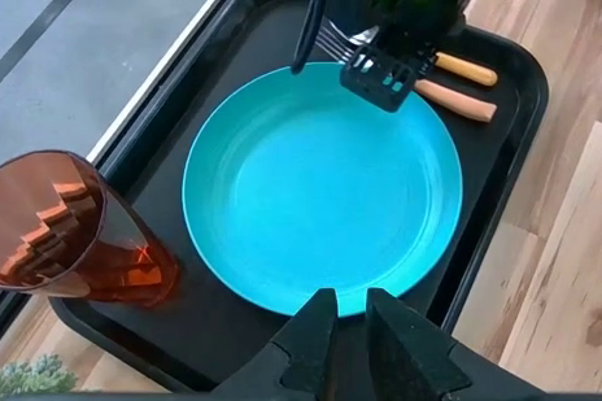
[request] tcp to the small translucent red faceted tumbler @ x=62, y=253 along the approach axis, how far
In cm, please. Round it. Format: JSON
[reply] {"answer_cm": 19}
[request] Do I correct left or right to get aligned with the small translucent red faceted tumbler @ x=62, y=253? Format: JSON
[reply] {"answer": "left"}
